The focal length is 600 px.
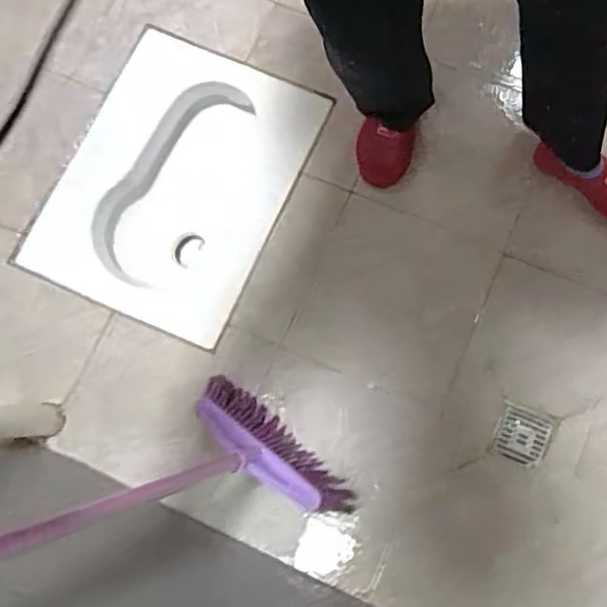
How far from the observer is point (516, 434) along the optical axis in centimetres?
100.3

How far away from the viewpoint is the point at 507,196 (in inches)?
41.89

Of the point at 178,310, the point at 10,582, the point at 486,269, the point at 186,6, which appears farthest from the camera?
the point at 178,310

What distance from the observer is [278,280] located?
1120mm

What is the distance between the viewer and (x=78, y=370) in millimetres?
1185

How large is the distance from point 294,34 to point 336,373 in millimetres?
665

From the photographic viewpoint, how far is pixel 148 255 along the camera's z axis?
139.3 centimetres

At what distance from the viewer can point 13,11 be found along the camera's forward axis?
128.6 cm

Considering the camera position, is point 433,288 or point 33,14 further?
point 33,14

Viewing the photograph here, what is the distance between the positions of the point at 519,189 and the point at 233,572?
80.8 cm

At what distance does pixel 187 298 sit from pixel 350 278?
0.450 m

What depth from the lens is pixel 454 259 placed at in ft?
3.455

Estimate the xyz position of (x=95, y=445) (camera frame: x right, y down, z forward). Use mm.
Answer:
(-323, 223, 1147)

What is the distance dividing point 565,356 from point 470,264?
0.776 ft

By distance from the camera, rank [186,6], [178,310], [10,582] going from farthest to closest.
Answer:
[178,310] > [186,6] > [10,582]

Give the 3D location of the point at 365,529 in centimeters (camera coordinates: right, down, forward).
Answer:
(11.1, 35.4, 101.6)

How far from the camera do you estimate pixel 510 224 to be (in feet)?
3.435

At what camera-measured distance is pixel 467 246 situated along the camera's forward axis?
3.454 ft

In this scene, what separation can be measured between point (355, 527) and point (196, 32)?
3.194ft

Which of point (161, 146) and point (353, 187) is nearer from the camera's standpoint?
point (353, 187)

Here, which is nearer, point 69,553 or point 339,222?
point 69,553

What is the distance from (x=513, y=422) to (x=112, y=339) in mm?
720

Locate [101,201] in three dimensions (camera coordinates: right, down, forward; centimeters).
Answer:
(-36.4, -20.6, 124.5)
